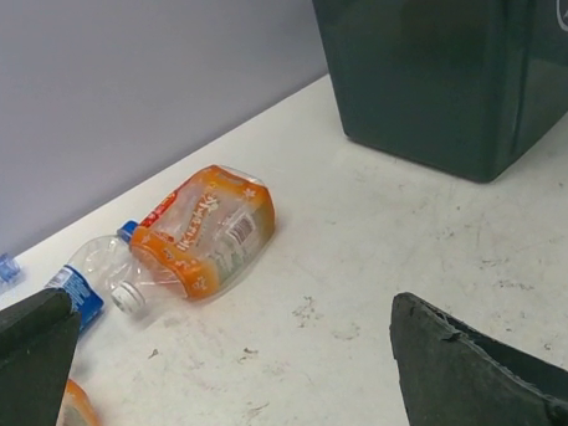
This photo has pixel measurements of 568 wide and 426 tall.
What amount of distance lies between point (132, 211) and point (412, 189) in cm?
35.0

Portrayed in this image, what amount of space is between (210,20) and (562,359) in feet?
1.855

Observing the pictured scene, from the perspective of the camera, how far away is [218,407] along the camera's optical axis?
45.0cm

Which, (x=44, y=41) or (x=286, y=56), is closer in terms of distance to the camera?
(x=44, y=41)

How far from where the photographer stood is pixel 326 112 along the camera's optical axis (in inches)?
30.93

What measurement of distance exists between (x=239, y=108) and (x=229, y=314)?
0.377 m

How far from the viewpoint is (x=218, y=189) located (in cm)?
58.1

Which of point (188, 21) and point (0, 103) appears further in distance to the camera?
point (188, 21)

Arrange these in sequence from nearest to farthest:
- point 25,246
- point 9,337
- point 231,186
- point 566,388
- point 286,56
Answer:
point 566,388 → point 9,337 → point 231,186 → point 25,246 → point 286,56

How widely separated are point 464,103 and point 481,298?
7.55 inches

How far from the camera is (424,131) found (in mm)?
605

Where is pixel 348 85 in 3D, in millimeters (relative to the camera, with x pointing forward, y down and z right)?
(644, -149, 74)

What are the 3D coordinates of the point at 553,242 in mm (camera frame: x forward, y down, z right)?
(519, 29, 252)

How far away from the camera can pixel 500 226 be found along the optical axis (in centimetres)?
55.0

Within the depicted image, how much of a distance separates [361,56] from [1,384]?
557 mm

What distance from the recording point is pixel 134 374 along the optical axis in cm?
49.3

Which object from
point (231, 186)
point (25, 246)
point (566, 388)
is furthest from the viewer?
point (25, 246)

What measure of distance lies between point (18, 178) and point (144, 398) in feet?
1.103

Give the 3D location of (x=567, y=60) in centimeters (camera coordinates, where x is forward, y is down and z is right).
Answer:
(58.3, -15.8, 29.2)

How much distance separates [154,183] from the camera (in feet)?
2.405

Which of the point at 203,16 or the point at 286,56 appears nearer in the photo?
the point at 203,16

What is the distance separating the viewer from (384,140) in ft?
2.179

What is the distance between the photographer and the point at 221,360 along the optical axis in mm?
488
